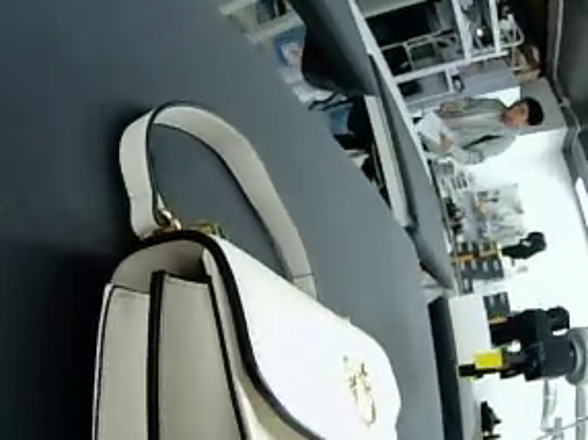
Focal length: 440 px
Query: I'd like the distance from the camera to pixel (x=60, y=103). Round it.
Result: 15 centimeters
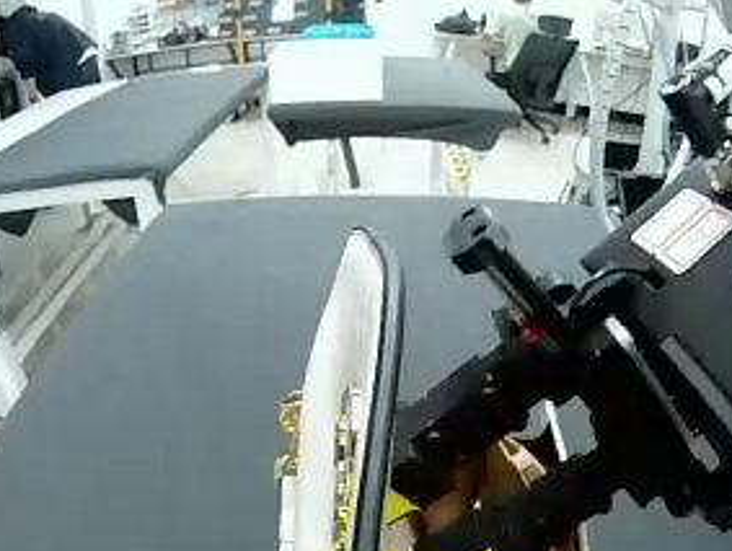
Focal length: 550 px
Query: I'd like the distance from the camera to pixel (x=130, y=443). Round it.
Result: 40 centimeters
